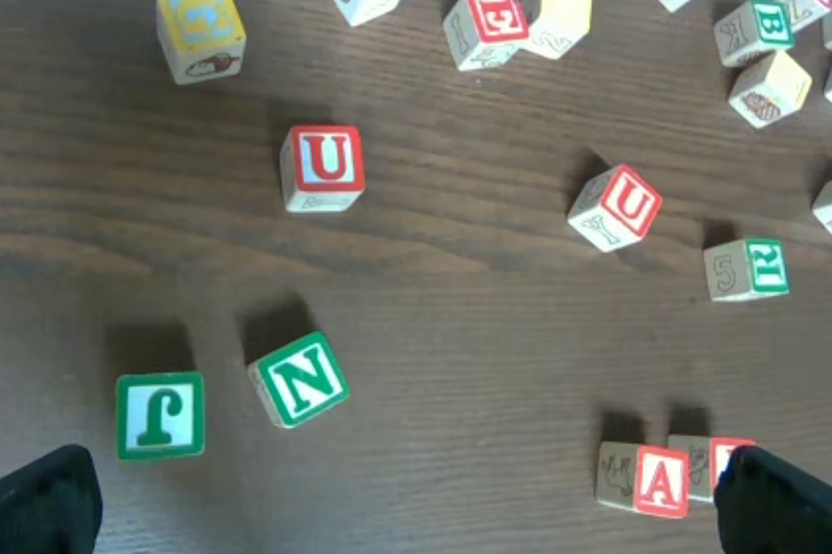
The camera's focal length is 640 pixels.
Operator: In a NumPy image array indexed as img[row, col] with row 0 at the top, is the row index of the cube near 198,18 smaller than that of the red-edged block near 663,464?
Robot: Yes.
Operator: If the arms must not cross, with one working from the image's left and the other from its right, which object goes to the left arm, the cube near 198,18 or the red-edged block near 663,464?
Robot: The cube.
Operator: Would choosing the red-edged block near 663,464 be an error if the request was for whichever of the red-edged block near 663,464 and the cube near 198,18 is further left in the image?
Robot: Yes.
